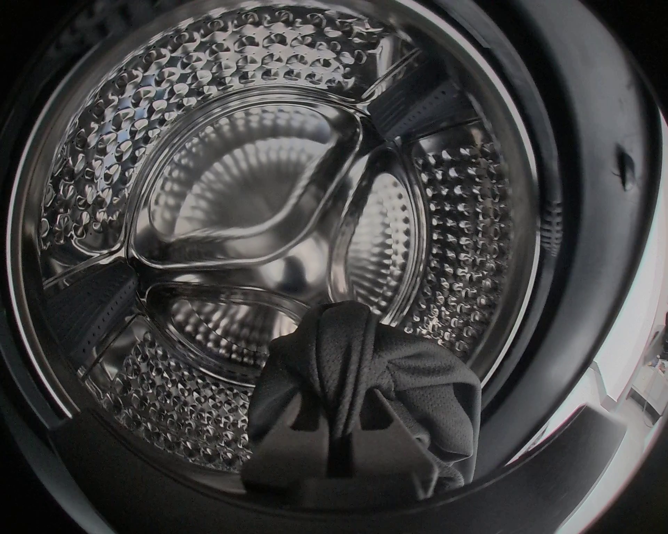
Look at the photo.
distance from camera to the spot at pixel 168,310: 8.1 in
